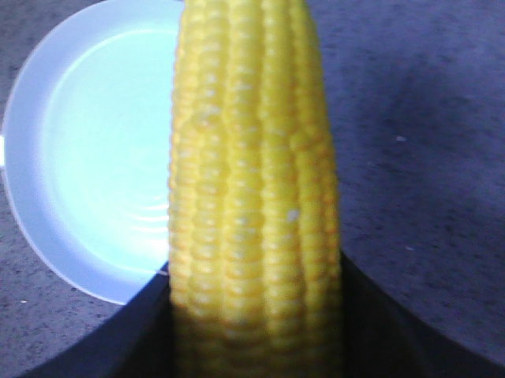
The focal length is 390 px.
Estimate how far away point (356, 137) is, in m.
0.222
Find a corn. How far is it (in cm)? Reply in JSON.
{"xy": [252, 197], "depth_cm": 8.4}
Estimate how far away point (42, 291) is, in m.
0.263
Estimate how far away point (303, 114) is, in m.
0.089
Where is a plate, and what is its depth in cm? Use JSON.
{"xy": [87, 165], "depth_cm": 25.5}
